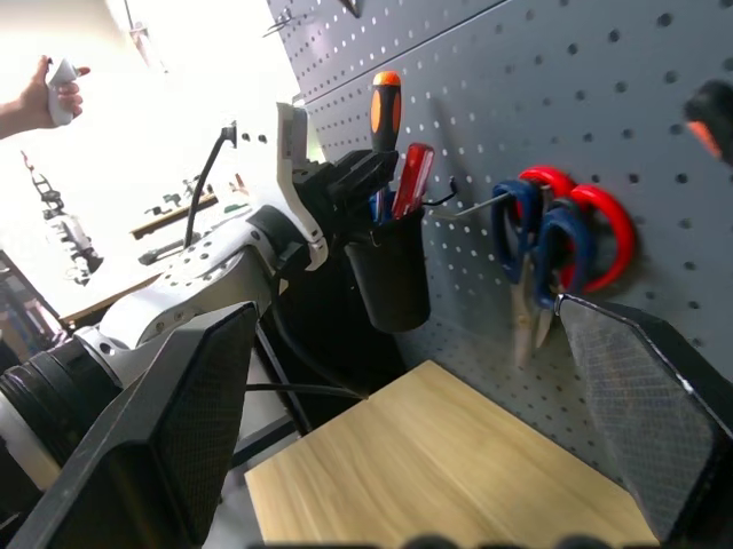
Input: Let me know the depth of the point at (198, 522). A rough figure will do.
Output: Approximately 7cm.
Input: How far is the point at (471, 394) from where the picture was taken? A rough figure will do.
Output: Approximately 54cm.
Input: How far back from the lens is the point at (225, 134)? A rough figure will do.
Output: Approximately 30cm.
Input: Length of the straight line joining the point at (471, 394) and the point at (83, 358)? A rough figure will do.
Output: Approximately 43cm.
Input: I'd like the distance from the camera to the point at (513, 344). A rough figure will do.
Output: Approximately 42cm.
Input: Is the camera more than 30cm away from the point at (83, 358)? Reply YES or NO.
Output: NO.
